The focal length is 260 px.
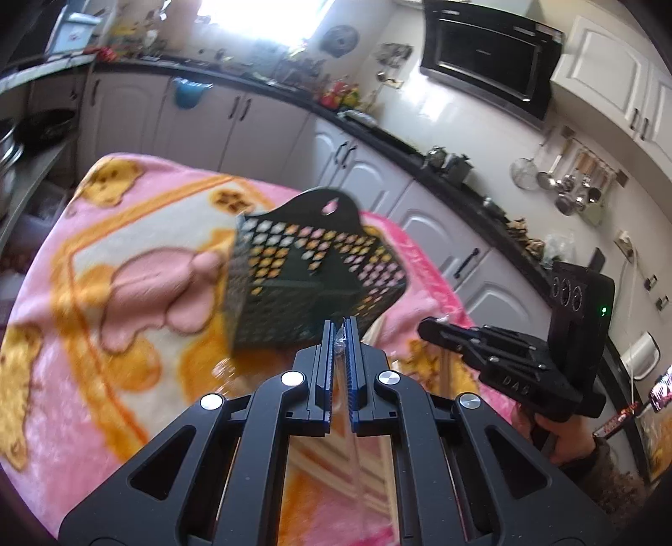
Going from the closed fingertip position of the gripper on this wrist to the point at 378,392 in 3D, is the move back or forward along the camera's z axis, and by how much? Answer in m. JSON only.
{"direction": "back", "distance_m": 0.057}

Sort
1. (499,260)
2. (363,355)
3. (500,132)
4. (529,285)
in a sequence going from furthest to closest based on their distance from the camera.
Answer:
1. (500,132)
2. (499,260)
3. (529,285)
4. (363,355)

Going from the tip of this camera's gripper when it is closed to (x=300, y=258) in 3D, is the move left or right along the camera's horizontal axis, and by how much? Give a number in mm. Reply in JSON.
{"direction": "left", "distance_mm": 33}

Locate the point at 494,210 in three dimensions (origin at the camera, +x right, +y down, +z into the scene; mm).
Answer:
(727, -264, 1008)

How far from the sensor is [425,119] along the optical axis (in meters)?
1.395

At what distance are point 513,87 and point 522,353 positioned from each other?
1.414 meters

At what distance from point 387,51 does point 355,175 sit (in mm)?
1377

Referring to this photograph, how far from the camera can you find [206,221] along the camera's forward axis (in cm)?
37.1

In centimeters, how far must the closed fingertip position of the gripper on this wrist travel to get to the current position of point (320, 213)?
15.3

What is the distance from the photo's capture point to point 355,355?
0.089 m

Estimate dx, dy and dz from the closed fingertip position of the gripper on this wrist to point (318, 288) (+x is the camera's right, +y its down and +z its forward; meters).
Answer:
(-0.014, -0.017, 0.086)

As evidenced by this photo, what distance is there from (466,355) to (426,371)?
208 mm

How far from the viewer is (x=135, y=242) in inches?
10.56

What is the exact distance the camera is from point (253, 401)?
0.209 ft

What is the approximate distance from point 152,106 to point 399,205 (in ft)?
4.030

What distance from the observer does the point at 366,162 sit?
1.077m

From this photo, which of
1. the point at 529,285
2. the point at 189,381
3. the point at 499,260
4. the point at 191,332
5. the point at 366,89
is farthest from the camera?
the point at 366,89

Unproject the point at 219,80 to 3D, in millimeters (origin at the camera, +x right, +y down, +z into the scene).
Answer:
(-555, -897, 911)

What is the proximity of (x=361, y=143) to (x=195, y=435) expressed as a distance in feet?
3.983

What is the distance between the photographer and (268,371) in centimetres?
24.3

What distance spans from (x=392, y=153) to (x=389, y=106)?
948mm

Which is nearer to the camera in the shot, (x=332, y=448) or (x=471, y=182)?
(x=332, y=448)

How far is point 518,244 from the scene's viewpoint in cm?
92.1

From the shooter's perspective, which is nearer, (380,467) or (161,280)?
(380,467)

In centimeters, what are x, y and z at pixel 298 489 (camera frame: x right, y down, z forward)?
(-3.2, 19.2, 16.2)

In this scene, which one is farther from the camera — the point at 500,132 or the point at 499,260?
the point at 500,132

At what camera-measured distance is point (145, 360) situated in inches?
7.16
